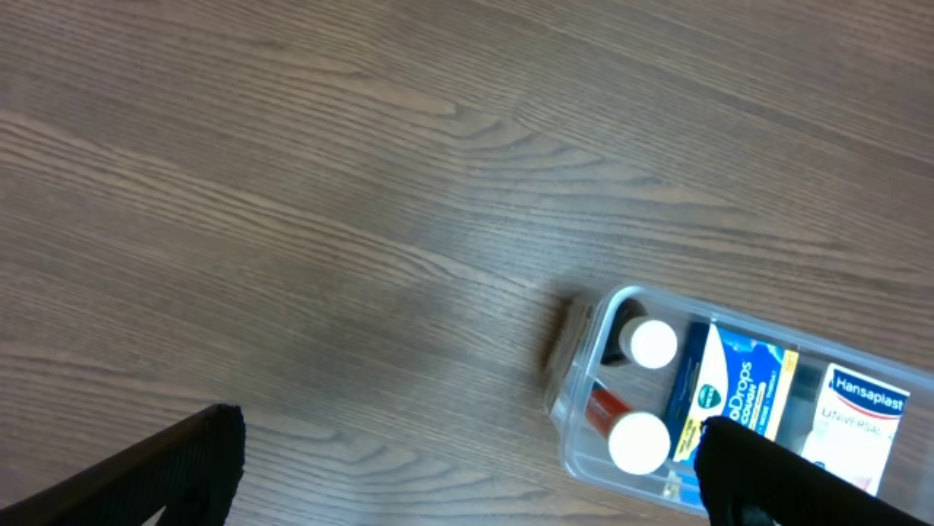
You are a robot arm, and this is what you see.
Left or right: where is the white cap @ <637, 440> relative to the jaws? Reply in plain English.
I'd say right.
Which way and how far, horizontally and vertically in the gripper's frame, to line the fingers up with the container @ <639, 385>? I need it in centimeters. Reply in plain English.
You'd move 14.6 centimeters to the right and 19.9 centimeters down.
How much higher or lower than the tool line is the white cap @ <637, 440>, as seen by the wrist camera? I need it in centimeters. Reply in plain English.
Approximately 13.0 centimeters down.
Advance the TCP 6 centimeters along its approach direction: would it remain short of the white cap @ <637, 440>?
Yes
